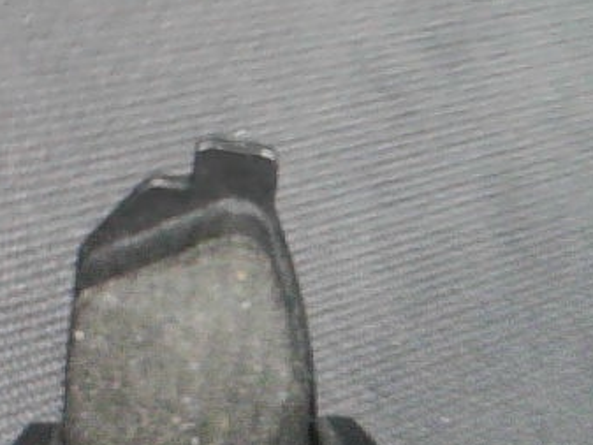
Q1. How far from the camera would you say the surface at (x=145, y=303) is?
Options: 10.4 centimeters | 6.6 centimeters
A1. 10.4 centimeters

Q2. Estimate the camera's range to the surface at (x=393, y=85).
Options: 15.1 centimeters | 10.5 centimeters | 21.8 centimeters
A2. 21.8 centimeters

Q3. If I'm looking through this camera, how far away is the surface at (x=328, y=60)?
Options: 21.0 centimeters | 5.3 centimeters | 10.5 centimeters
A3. 21.0 centimeters

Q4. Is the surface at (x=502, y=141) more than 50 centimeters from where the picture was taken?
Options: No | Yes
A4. No

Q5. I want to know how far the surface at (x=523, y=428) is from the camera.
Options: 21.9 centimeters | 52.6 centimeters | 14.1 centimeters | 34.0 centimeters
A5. 21.9 centimeters

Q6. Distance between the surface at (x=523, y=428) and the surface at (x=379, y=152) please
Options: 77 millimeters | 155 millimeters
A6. 77 millimeters

